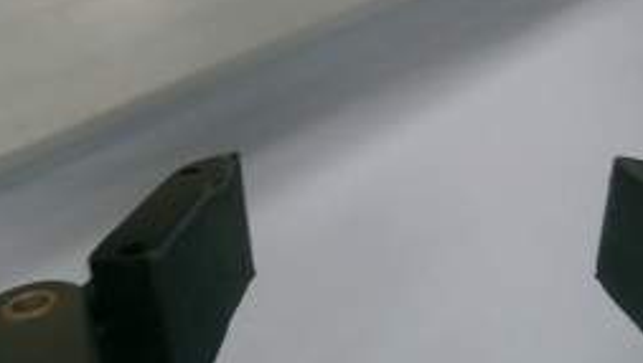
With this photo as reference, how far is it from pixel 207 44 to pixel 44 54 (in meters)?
0.066

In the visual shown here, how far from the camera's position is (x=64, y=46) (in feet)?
0.832

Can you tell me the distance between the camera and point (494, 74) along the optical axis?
0.280m

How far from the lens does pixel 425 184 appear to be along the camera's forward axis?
24.3cm

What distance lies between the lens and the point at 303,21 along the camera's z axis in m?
0.271

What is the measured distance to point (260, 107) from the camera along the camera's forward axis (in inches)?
10.25

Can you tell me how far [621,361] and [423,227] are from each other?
96 millimetres

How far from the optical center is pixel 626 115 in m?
0.270

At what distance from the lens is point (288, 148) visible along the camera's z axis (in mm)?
249

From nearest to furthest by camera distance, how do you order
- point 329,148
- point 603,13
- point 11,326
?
1. point 11,326
2. point 329,148
3. point 603,13

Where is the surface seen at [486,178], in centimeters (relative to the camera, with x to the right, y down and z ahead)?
(7.6, -0.1, 24.6)

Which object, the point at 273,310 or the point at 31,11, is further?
the point at 31,11

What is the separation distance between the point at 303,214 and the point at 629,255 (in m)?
0.152

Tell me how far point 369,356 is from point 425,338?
0.023 meters

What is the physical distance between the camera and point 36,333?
0.070 metres

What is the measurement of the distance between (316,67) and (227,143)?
0.061 metres

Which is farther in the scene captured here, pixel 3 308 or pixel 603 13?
pixel 603 13

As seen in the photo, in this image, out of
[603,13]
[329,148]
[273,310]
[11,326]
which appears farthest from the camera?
[603,13]

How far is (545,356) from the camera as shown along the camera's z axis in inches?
7.96

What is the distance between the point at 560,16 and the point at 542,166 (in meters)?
0.108

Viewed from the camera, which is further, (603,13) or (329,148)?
(603,13)

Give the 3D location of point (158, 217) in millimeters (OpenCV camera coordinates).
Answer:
(-24, 5, 86)

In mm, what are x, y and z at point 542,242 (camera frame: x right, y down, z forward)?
(96, 26, 230)
